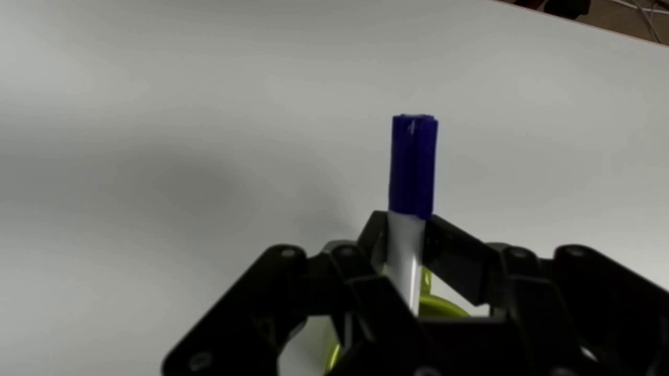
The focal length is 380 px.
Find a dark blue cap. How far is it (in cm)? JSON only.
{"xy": [414, 127], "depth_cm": 15.1}
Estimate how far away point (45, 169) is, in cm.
28.1
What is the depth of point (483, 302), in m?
0.141
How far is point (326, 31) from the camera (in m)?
0.304
